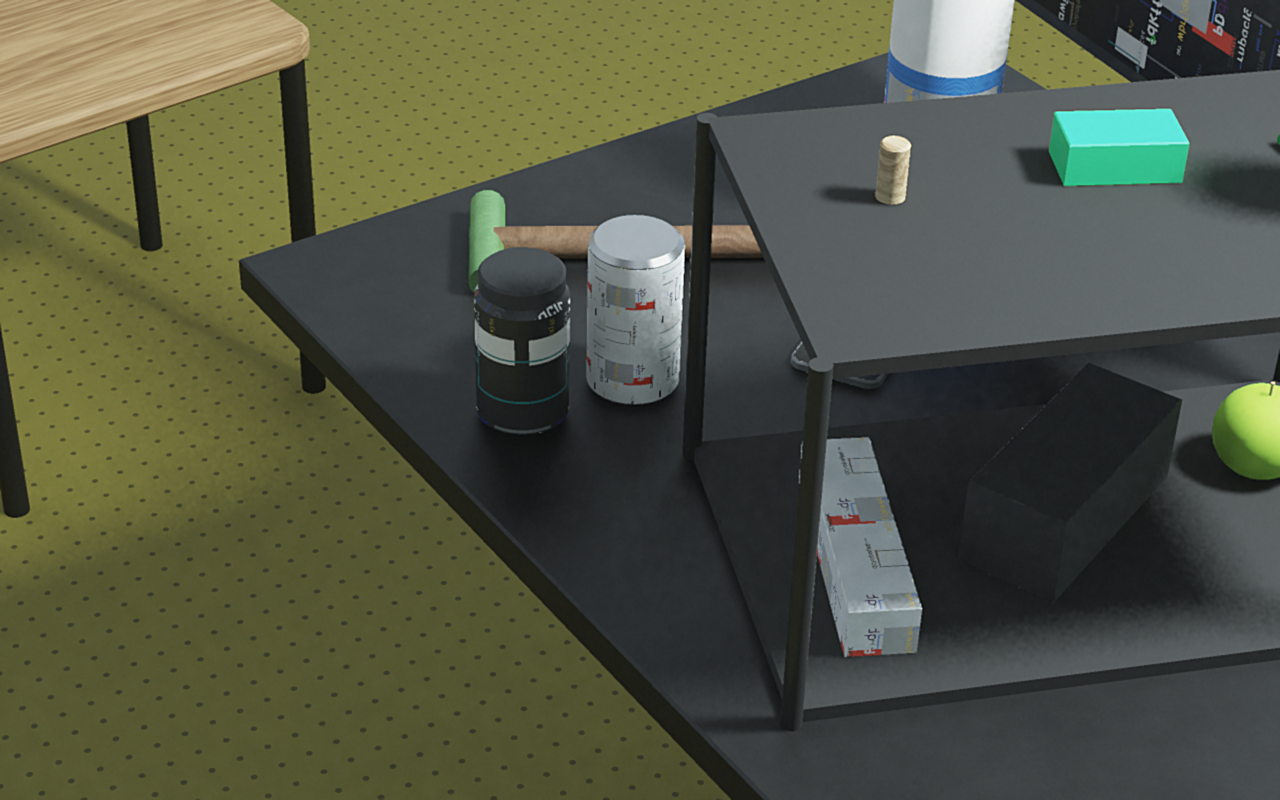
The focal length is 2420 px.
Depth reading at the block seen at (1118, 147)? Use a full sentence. In camera coordinates, the block seen at (1118, 147) has a depth of 1.43 m.
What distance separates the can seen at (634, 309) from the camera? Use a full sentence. The range from the camera to the can seen at (634, 309) is 1.65 m.
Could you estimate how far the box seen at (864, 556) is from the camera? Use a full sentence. From the viewpoint of this photo, the box seen at (864, 556) is 1.50 m away.
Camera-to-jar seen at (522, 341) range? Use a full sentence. By my estimate, the jar seen at (522, 341) is 1.62 m from the camera.
